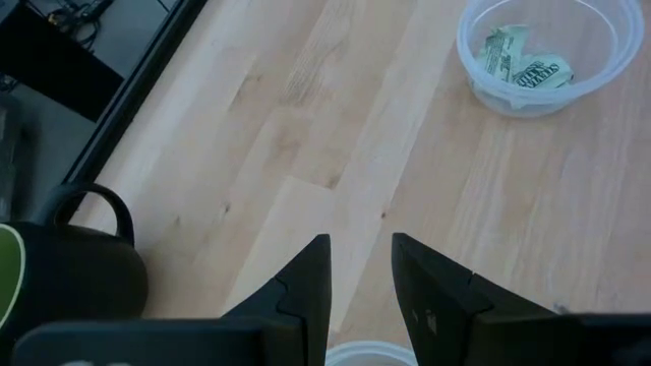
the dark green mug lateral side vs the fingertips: left
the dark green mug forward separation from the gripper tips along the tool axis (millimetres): 85
